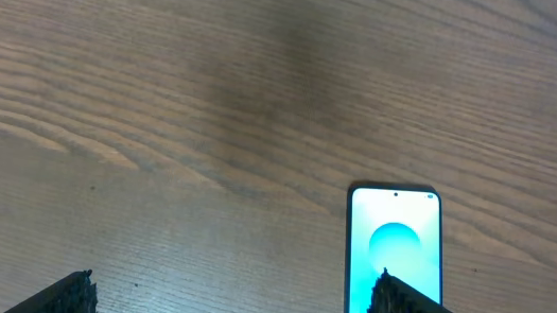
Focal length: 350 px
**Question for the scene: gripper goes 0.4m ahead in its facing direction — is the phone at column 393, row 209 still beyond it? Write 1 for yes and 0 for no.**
0

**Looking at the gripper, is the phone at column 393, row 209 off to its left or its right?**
Right

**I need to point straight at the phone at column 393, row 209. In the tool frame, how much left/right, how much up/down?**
Right by 0.130m / down by 0.080m

